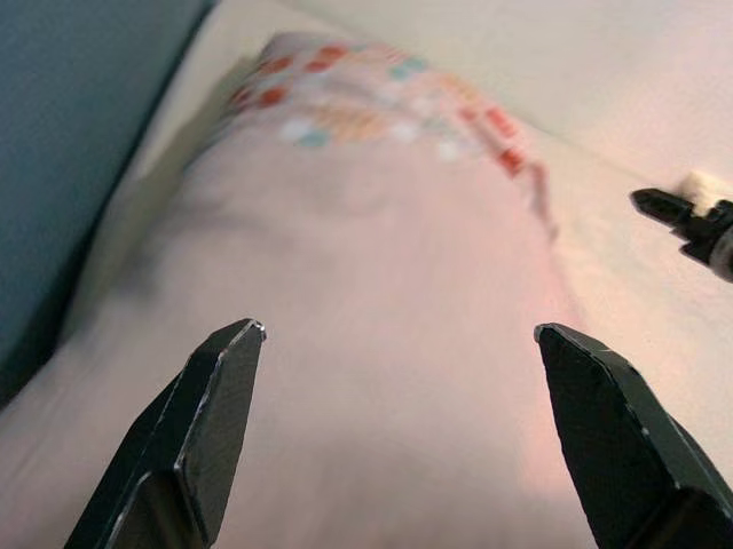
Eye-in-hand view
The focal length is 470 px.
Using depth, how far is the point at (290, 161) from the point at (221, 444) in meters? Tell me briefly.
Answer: Somewhere around 0.266 m.
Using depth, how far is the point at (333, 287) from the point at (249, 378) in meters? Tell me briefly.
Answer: Somewhere around 0.145 m.
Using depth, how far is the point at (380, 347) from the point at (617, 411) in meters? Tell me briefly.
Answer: Somewhere around 0.156 m.
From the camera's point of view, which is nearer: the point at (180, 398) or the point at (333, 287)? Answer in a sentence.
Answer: The closer one is the point at (180, 398).
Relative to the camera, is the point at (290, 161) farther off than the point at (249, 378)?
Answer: yes
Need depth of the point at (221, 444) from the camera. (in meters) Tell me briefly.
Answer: Close to 0.082 m.
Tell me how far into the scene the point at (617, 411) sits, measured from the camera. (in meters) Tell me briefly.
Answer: 0.079 m, roughly.
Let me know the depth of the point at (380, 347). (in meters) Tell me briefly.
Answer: Close to 0.230 m.
